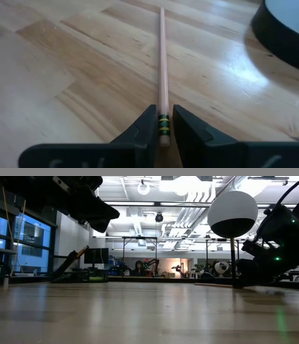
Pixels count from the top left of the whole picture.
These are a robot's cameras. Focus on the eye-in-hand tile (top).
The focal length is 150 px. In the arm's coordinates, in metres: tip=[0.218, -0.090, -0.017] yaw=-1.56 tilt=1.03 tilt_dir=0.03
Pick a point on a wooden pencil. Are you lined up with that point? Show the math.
Wooden pencil: at (162, 61)
Where the gripper would land if it went straight down: (166, 110)
Gap right in the image ≈ 0.000 m
Gap up in the image ≈ 0.053 m
Image right, in the arm's axes = (cos(yaw), sin(yaw)) = (cos(-1.56), sin(-1.56)) = (0.011, -1.000)
Image up, in the arm's axes = (-sin(yaw), cos(yaw)) = (1.000, 0.011)
Move = gap right · image right + gap up · image up = 0.000 · (0.011, -1.000) + 0.053 · (1.000, 0.011) = (0.053, 0.001) m
New position = tip + move = (0.218, -0.090) + (0.053, 0.001) = (0.271, -0.089) m
Distance to move = √(0.053² + 0.001²) = 0.053 m
Lined up (within 0.02 m)? 0.053 ≥ 0.02, so no
